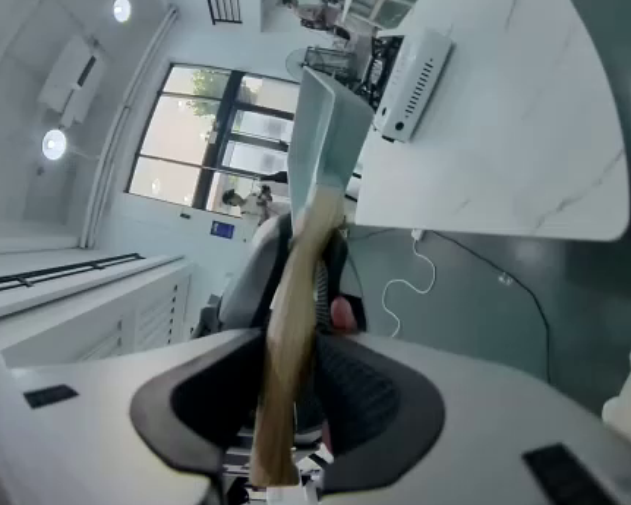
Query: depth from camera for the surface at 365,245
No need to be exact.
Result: It's roughly 2.4 m from the lens.
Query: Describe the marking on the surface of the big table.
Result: Faint grey marble-like veins
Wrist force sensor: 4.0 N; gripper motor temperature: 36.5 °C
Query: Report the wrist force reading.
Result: 4.0 N
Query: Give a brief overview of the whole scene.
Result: The view is of a bright indoor room, tilted sideways, with a black-framed window and a white table. A dark two-jawed gripper is in the foreground, in line with a wooden-looking handle joined to a pale blue-grey piece. A person and some cluttered items are visible in the background.
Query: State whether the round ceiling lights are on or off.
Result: The round ceiling lights are on.
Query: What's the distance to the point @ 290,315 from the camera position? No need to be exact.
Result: That's 0.1 m.
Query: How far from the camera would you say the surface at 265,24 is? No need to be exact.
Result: Depth: 3.3 m.
